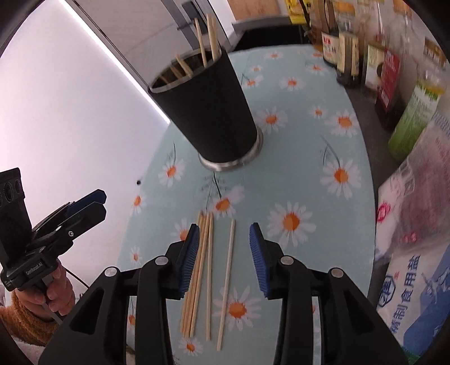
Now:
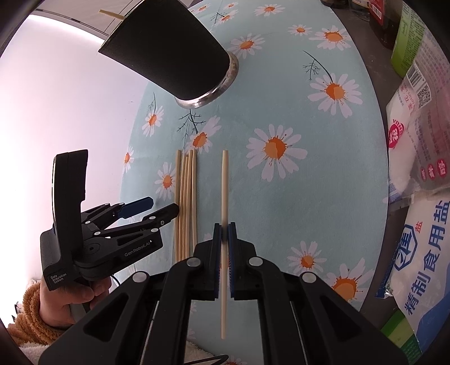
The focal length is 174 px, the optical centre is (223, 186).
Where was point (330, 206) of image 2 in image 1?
[330, 267]
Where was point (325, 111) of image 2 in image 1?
[332, 193]
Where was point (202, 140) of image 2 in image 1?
[225, 205]
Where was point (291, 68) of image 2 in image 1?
[309, 151]
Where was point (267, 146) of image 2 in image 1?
[285, 220]
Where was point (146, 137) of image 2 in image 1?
[163, 187]
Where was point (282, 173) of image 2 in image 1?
[295, 243]
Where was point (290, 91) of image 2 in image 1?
[306, 174]
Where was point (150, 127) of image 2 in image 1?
[167, 178]
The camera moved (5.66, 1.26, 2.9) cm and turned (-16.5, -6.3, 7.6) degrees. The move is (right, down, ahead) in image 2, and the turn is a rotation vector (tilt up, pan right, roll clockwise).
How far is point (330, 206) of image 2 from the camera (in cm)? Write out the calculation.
In image 1: (330, 267)
Lens distortion: too large to triangulate
Depth by eye ≈ 13.4 cm
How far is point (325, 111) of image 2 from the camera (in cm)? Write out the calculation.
In image 1: (332, 193)
Lens distortion: too large to triangulate
Depth by eye ≈ 14.2 cm
